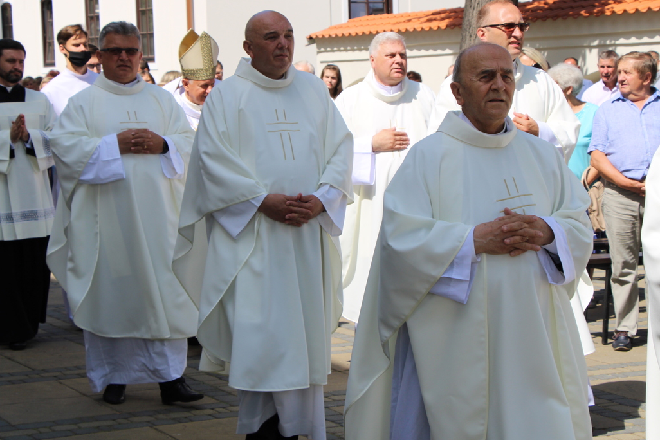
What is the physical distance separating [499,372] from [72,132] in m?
3.34

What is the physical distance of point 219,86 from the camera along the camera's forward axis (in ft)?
15.6

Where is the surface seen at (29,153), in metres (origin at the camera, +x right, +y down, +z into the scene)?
(-2.26, -0.50, 7.22)

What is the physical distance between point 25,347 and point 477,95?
4.77m

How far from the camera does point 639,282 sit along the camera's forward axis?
9645 mm

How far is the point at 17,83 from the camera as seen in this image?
729 cm

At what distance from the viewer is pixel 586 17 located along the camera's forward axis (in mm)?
16771

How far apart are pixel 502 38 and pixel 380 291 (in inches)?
76.2

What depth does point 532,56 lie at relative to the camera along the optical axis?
6.63 m

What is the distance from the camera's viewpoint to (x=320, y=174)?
188 inches

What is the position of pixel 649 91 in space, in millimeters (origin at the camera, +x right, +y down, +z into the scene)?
(2334, -938, 6942)

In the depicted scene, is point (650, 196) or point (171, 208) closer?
point (650, 196)

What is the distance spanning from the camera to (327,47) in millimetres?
21876

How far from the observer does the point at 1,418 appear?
17.5ft

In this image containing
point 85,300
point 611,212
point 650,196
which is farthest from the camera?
point 611,212

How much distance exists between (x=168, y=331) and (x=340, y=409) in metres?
1.12

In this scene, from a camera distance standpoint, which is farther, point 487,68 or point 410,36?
point 410,36

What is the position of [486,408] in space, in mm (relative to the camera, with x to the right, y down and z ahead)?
(564, 680, 3446)

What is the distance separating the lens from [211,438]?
4948 mm

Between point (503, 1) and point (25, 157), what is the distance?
3.95 meters

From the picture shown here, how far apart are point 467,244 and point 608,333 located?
4.40 meters

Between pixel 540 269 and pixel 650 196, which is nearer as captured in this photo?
pixel 650 196

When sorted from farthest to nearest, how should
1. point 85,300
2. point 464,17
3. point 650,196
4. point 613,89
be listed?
1. point 464,17
2. point 613,89
3. point 85,300
4. point 650,196
